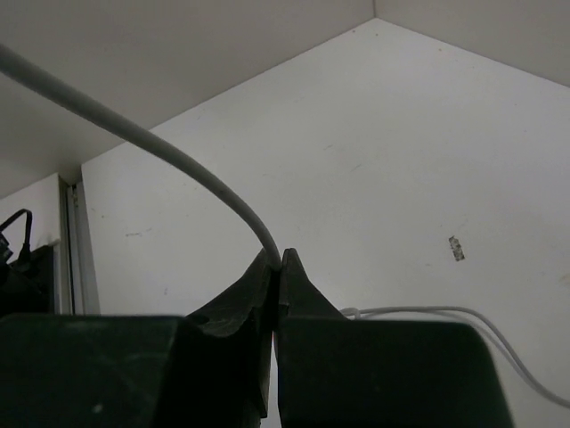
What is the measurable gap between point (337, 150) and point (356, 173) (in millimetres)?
60

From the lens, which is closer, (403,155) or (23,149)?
(403,155)

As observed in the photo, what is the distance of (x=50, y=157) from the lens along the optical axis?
0.629 metres

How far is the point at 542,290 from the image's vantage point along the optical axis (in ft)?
1.060

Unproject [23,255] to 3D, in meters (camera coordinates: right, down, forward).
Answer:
(-0.390, 0.064, 0.501)

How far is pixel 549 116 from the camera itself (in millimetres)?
462

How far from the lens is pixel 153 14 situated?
1.908 ft

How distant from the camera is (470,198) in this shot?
0.408m

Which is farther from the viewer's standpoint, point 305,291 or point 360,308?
point 360,308

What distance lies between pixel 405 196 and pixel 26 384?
43.6 centimetres

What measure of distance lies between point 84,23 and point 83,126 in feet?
0.558

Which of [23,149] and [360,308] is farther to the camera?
[23,149]

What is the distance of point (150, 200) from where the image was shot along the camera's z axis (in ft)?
1.790

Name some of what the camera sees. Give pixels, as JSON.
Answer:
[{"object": "cable", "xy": [168, 156]}]

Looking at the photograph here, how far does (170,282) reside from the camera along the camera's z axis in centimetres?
43.2

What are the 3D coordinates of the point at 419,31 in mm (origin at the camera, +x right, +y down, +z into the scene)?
(251, -354, 684)

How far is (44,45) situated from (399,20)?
0.649 meters

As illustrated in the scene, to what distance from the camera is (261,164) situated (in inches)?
21.18
